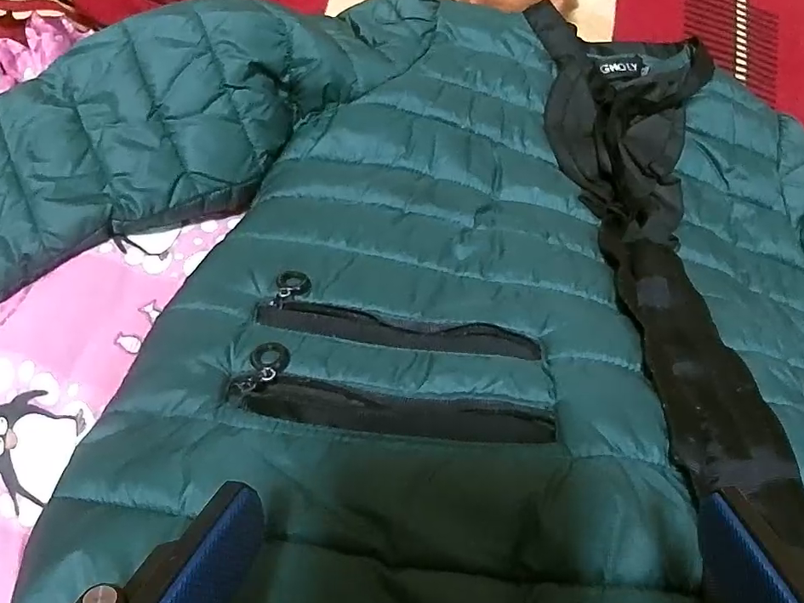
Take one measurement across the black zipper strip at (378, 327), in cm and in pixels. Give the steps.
Physical size ≈ 11.2 cm
Endpoints: (255, 312), (540, 347)
Size in pixels = √((540 − 255)² + (347 − 312)²) = 287 px
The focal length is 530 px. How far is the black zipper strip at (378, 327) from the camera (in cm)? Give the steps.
Depth = focal length × physical size / size in pixels = 530 × 11.2 / 287 = 20.7 cm
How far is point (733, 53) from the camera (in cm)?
42.2
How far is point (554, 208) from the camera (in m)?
0.32
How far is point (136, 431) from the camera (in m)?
0.14
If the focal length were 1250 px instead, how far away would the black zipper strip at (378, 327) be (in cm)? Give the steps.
Depth = focal length × physical size / size in pixels = 1250 × 11.2 / 287 = 48.8 cm
